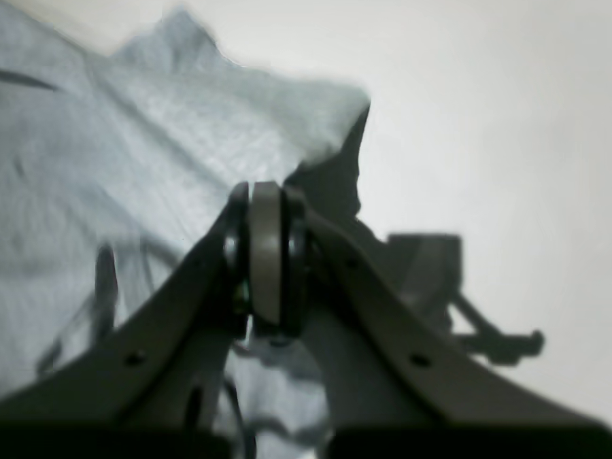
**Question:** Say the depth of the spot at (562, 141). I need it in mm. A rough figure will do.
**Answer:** 219 millimetres

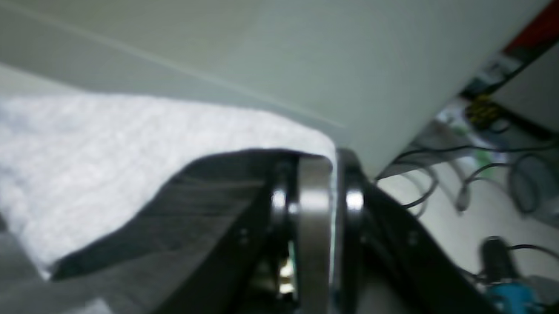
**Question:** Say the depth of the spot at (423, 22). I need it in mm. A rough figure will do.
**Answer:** 515 millimetres

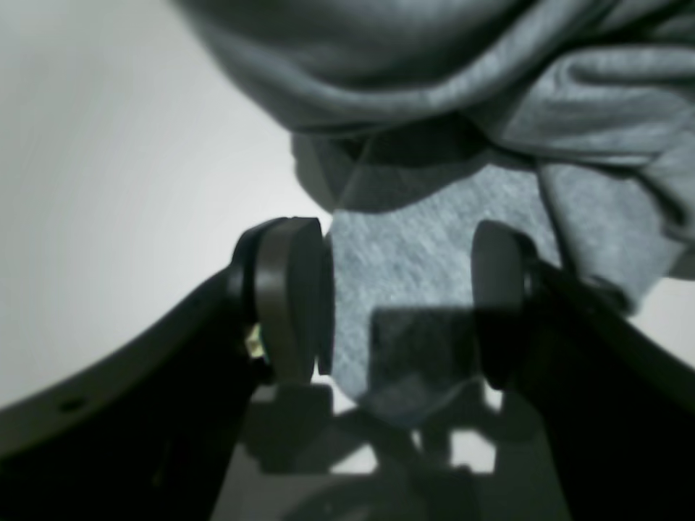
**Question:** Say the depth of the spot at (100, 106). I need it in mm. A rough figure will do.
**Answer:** 147 millimetres

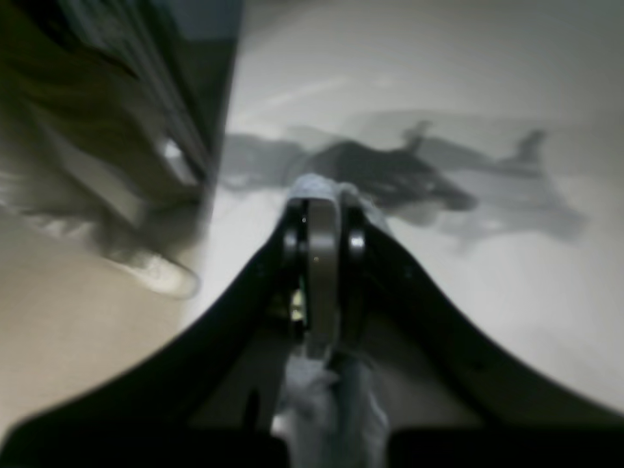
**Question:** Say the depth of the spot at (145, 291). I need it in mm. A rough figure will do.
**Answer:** 1156 millimetres

